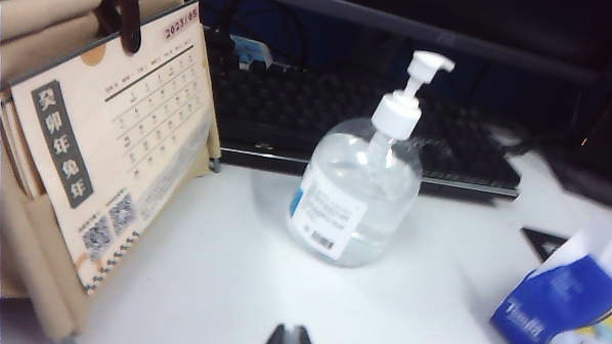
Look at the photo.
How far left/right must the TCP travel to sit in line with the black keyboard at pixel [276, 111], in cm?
5.0 left
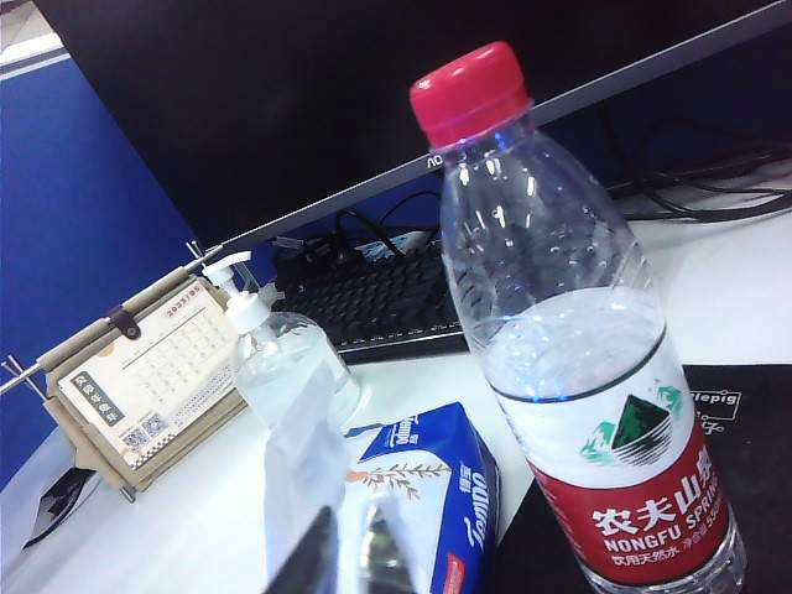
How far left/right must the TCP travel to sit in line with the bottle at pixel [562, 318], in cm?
5.3 right
